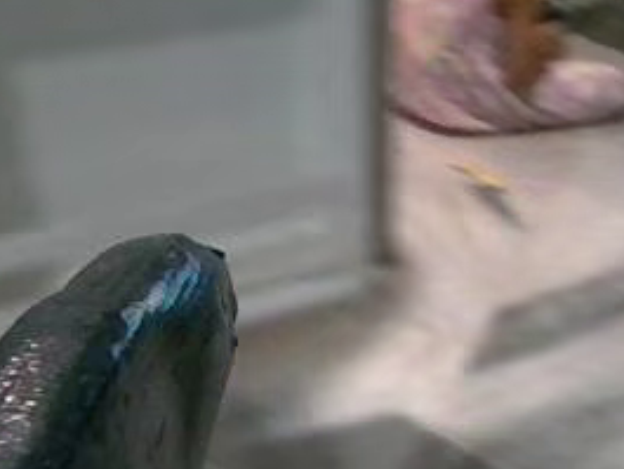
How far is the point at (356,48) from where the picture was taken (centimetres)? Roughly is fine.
69 centimetres
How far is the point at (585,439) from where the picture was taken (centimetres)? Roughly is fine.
102 centimetres
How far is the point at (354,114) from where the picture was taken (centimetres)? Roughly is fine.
73 centimetres
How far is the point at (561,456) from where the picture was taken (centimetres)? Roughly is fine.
101 centimetres
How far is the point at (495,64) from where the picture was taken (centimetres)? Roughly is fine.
140 centimetres
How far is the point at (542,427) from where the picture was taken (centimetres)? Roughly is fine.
104 centimetres
